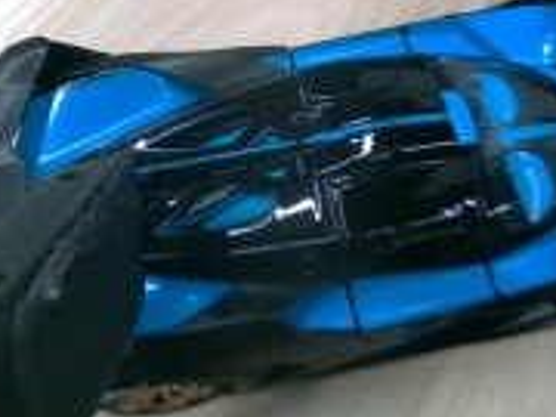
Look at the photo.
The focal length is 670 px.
Q: Not the pixel distance, the real one: how far is the spot at pixel 495,403 from the spot at pixel 474,387, in inches?
A: 0.2 inches.
Q: Say the depth of the spot at pixel 72,403. [inches]
A: 2.9 inches.
Q: Need depth of the spot at pixel 495,403 from the camera. [inches]
A: 5.1 inches.
Q: Depth estimate for the spot at pixel 474,387, please. [inches]
A: 5.2 inches.
Q: Between the spot at pixel 159,199 and the spot at pixel 332,359, how far is it, in inches?
A: 1.6 inches.
Q: How far away from the viewer does the spot at pixel 332,359 sit, in inches?
A: 4.8 inches.
Q: The spot at pixel 511,183: less than 2 inches from camera? Answer yes or no.
A: No.
